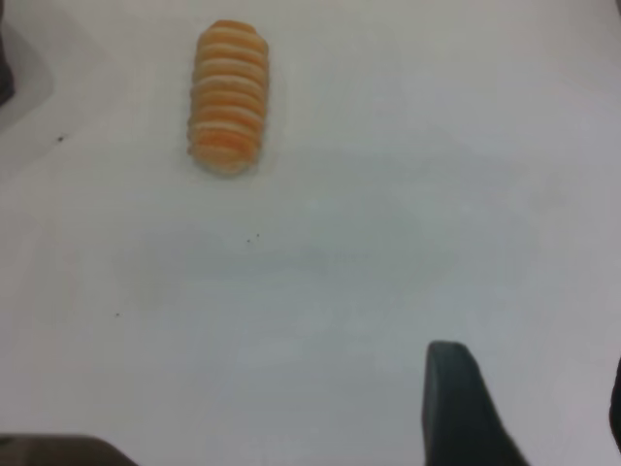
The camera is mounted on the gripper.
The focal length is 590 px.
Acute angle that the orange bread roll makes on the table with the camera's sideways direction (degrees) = 90
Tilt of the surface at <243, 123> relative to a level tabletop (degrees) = 28
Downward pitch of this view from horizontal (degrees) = 63
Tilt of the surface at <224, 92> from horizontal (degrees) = 1
